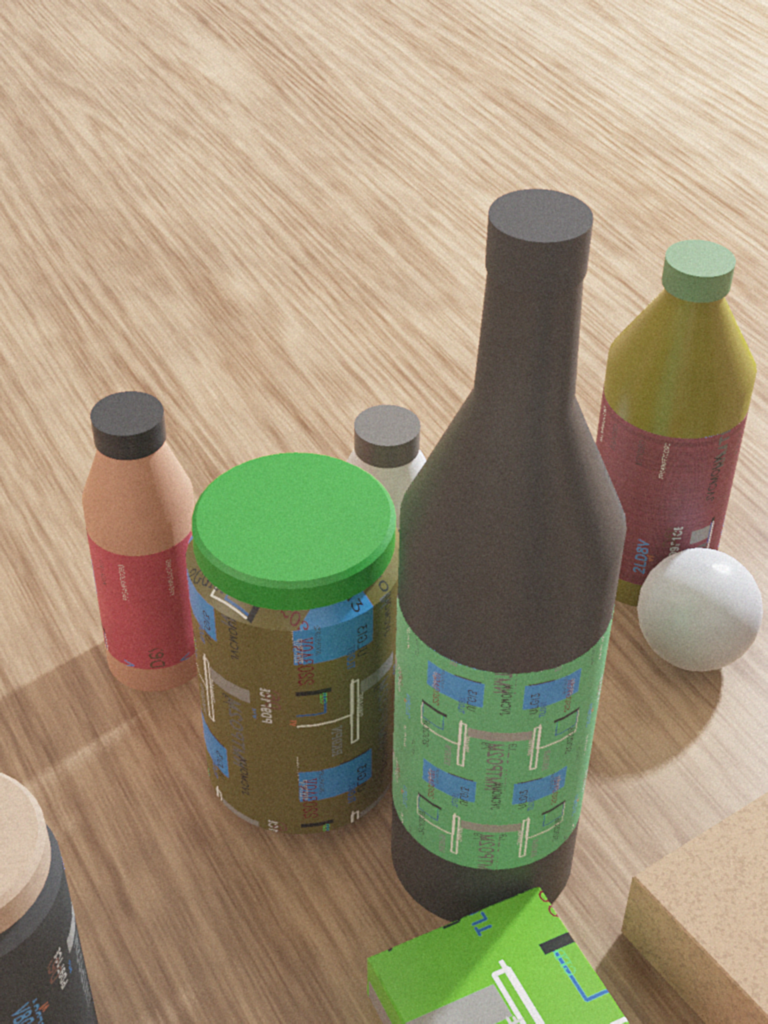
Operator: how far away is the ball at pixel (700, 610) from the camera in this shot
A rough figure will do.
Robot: 26 in from the camera.
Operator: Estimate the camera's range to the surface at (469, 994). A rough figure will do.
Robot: About 21 in.
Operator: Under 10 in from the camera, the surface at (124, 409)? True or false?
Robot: false
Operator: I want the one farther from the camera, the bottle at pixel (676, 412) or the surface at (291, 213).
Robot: My answer is the surface at (291, 213).
